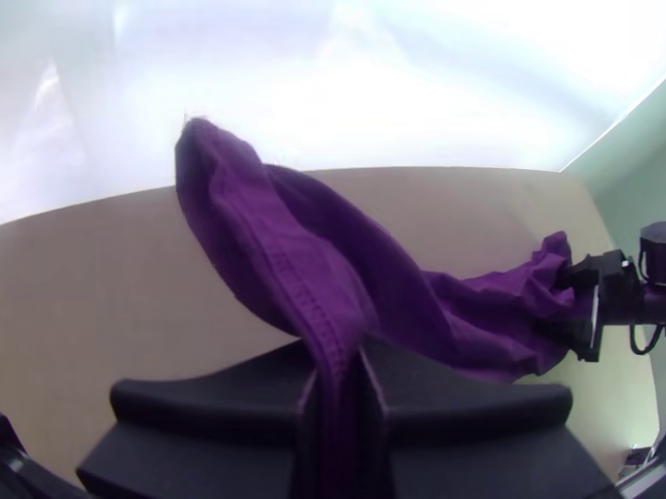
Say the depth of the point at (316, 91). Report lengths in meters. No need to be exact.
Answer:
0.40 meters, roughly.
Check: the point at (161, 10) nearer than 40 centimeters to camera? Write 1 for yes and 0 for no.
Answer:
1
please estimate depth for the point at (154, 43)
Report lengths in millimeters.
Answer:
Estimated at 255 millimeters.
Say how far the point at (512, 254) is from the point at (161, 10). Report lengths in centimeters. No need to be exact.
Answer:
About 54 centimeters apart.
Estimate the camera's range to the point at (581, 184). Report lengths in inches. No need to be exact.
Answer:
I'd estimate 24 inches.
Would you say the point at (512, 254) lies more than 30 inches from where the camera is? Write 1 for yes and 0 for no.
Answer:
0
